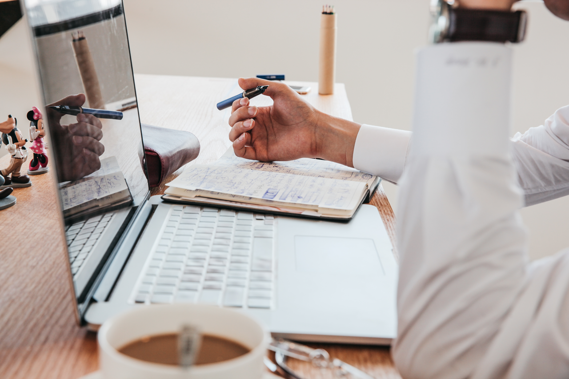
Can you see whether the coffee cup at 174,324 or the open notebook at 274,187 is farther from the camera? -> The open notebook
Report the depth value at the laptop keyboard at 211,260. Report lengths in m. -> 0.479 metres
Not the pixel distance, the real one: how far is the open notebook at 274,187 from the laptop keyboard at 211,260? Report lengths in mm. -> 155 millimetres
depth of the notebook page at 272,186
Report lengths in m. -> 0.617 metres
